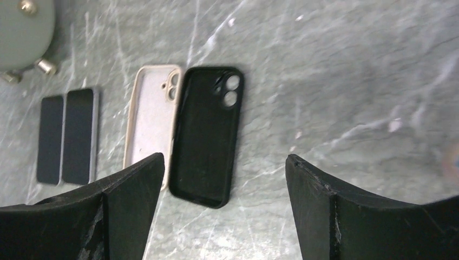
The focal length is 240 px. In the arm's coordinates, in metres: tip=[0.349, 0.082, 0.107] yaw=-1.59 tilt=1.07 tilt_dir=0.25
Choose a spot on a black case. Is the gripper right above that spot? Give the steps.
Black case: at (208, 120)
Where the gripper would land: (269, 159)
Offset right in the picture ≈ -0.069 m
Offset up in the picture ≈ 0.044 m
Picture right, in the arm's axes = (cos(yaw), sin(yaw)) = (cos(-1.59), sin(-1.59)) = (-0.019, -1.000)
Picture up, in the arm's axes = (-sin(yaw), cos(yaw)) = (1.000, -0.019)
Move = offset right × picture right + offset up × picture up = -0.069 × (-0.019, -1.000) + 0.044 × (1.000, -0.019) = (0.045, 0.068) m
Target = tip + move = (0.349, 0.082) + (0.045, 0.068) = (0.394, 0.150) m
Distance to move = √(0.045² + 0.068²) = 0.082 m
Lined up (within 0.02 m)? 0.082 ≥ 0.02, so no
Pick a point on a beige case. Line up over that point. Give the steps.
Beige case: at (158, 78)
Where the gripper would land: (269, 159)
Offset right in the picture ≈ -0.143 m
Offset up in the picture ≈ 0.104 m
Picture right, in the arm's axes = (cos(yaw), sin(yaw)) = (cos(-1.59), sin(-1.59)) = (-0.019, -1.000)
Picture up, in the arm's axes = (-sin(yaw), cos(yaw)) = (1.000, -0.019)
Move = offset right × picture right + offset up × picture up = -0.143 × (-0.019, -1.000) + 0.104 × (1.000, -0.019) = (0.107, 0.141) m
Target = tip + move = (0.349, 0.082) + (0.107, 0.141) = (0.456, 0.223) m
Distance to move = √(0.107² + 0.141²) = 0.177 m
Lined up to begin with (within 0.02 m)? 0.177 ≥ 0.02, so no
